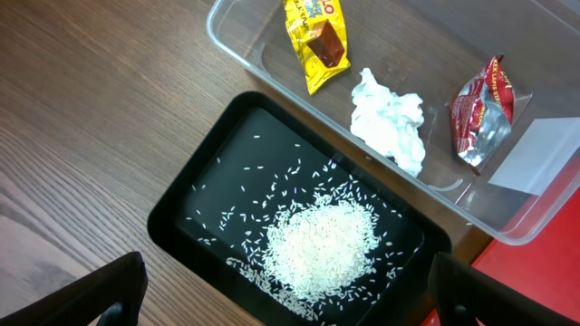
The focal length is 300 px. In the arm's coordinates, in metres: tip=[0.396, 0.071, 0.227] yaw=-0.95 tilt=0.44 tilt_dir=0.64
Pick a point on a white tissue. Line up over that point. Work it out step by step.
White tissue: pixel (387, 114)
Spot straight below the gripper: (291, 190)
Error right in the image ≈ 0.096 m
Error up in the image ≈ 0.080 m
Image right, in the arm's axes = (cos(yaw), sin(yaw)) = (cos(-0.95), sin(-0.95)) = (0.582, -0.813)
Image up, in the arm's axes = (-sin(yaw), cos(yaw)) = (0.813, 0.582)
Move = error right × image right + error up × image up = 0.096 × (0.582, -0.813) + 0.080 × (0.813, 0.582) = (0.121, -0.031) m
New position = tip + move = (0.396, 0.071) + (0.121, -0.031) = (0.517, 0.040) m
Distance to move = √(0.121² + (-0.031)²) = 0.125 m
Lined up before the move (within 0.02 m)? 0.125 ≥ 0.02, so no
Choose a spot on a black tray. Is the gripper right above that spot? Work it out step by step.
Black tray: pixel (256, 137)
Spot straight below the gripper: (291, 190)
Error right in the image ≈ -0.039 m
Error up in the image ≈ 0.059 m
Image right, in the arm's axes = (cos(yaw), sin(yaw)) = (cos(-0.95), sin(-0.95)) = (0.582, -0.813)
Image up, in the arm's axes = (-sin(yaw), cos(yaw)) = (0.813, 0.582)
Move = error right × image right + error up × image up = -0.039 × (0.582, -0.813) + 0.059 × (0.813, 0.582) = (0.025, 0.066) m
New position = tip + move = (0.396, 0.071) + (0.025, 0.066) = (0.421, 0.137) m
Distance to move = √(0.025² + 0.066²) = 0.071 m
Lined up (within 0.02 m)? 0.071 ≥ 0.02, so no
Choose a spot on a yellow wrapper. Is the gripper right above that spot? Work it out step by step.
Yellow wrapper: pixel (309, 13)
Spot straight below the gripper: (291, 190)
Error right in the image ≈ 0.015 m
Error up in the image ≈ 0.170 m
Image right, in the arm's axes = (cos(yaw), sin(yaw)) = (cos(-0.95), sin(-0.95)) = (0.582, -0.813)
Image up, in the arm's axes = (-sin(yaw), cos(yaw)) = (0.813, 0.582)
Move = error right × image right + error up × image up = 0.015 × (0.582, -0.813) + 0.170 × (0.813, 0.582) = (0.147, 0.087) m
New position = tip + move = (0.396, 0.071) + (0.147, 0.087) = (0.543, 0.158) m
Distance to move = √(0.147² + 0.087²) = 0.171 m
Lined up (within 0.02 m)? 0.171 ≥ 0.02, so no
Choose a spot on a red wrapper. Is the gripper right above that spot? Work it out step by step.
Red wrapper: pixel (482, 104)
Spot straight below the gripper: (291, 190)
Error right in the image ≈ 0.180 m
Error up in the image ≈ 0.089 m
Image right, in the arm's axes = (cos(yaw), sin(yaw)) = (cos(-0.95), sin(-0.95)) = (0.582, -0.813)
Image up, in the arm's axes = (-sin(yaw), cos(yaw)) = (0.813, 0.582)
Move = error right × image right + error up × image up = 0.180 × (0.582, -0.813) + 0.089 × (0.813, 0.582) = (0.177, -0.095) m
New position = tip + move = (0.396, 0.071) + (0.177, -0.095) = (0.573, -0.024) m
Distance to move = √(0.177² + (-0.095)²) = 0.201 m
Lined up (within 0.02 m)? 0.201 ≥ 0.02, so no
